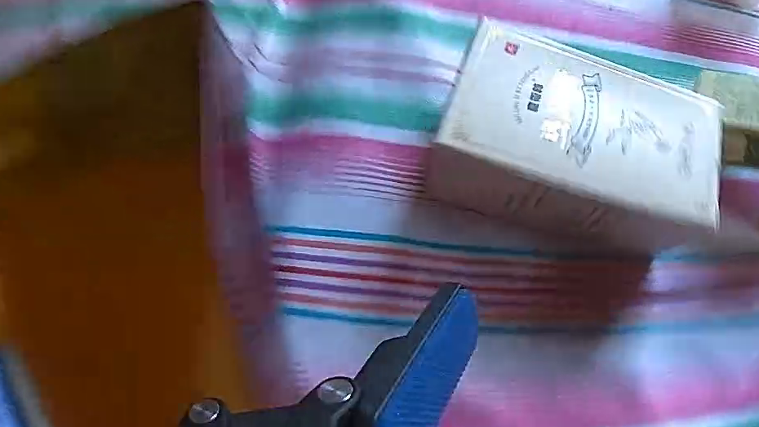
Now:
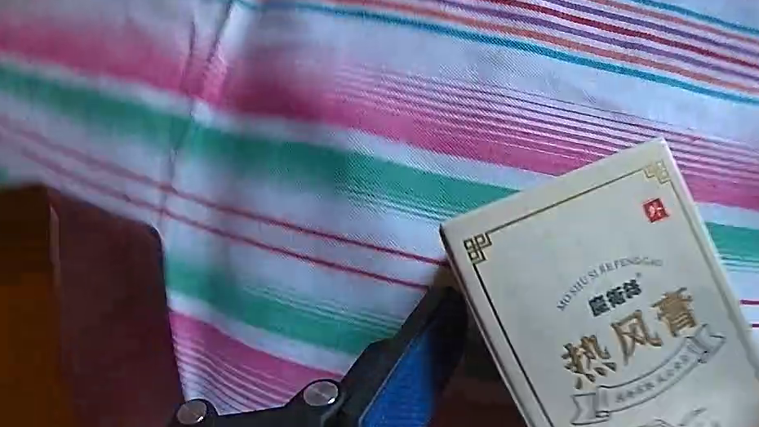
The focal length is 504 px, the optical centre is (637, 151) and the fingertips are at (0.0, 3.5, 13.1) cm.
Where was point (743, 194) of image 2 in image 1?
[650, 40]
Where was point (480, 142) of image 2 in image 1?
[480, 7]
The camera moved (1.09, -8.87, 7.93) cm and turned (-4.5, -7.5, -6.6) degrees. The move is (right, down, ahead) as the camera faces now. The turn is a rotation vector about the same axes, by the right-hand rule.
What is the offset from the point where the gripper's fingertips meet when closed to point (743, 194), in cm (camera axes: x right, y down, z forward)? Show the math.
Same point in image 1: (650, 40)
Lens distortion: small
Corrected for the turn = (650, 40) rotated by (4.5, 7.5, 6.6) degrees = (733, 2)
Parallax in y = 2 − 194 = -192 px
Pixels from centre = 2 − 151 = -149 px
Depth = (focal length × move down − pixels from centre × move ahead) ÷ parallax = (504 × (-8.87) − (-149) × 7.93) ÷ (-192) = (-4470.48 − (-1181.57)) ÷ (-192) = -3288.91 ÷ (-192) = 17.1 cm
Right of the camera = (x − centre x) × depth ÷ focal length = (743 − 637) × 17.1 ÷ 504 = 3.6 cm
Down from the camera = (y − centre y) × depth ÷ focal length = (194 − 151) × 17.1 ÷ 504 = 1.5 cm
From the fingertips = (right, down, depth) − fingertips = (3.6, 1.5, 17.1) − (0.0, 3.5, 13.1) = (3.6, -2.0, 4.0) cm
If I closed now, would that point be between the fingertips? no
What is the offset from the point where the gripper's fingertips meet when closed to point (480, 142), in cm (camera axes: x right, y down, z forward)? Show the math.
Same point in image 1: (480, 7)
Lens distortion: too large to triangulate
Depth ≈ 14.4 cm
Right of the camera ≈ -4.7 cm
Down from the camera ≈ -0.3 cm
From the fingertips = (right, down, depth) − fingertips = (-4.7, -0.3, 14.4) − (0.0, 3.5, 13.1) = (-4.7, -3.8, 1.3) cm
If I closed now, would that point be between the fingertips? no
